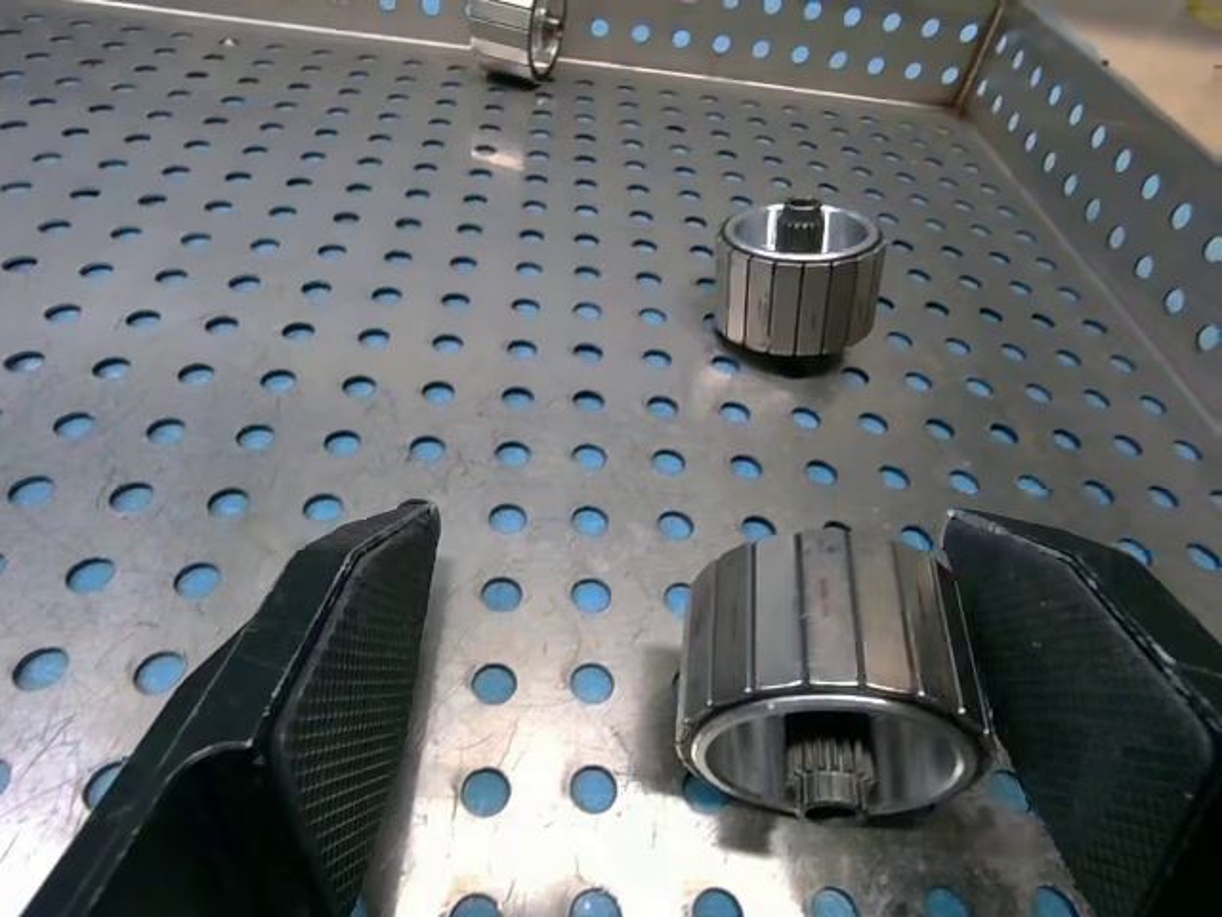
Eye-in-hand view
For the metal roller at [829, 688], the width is three centimetres.
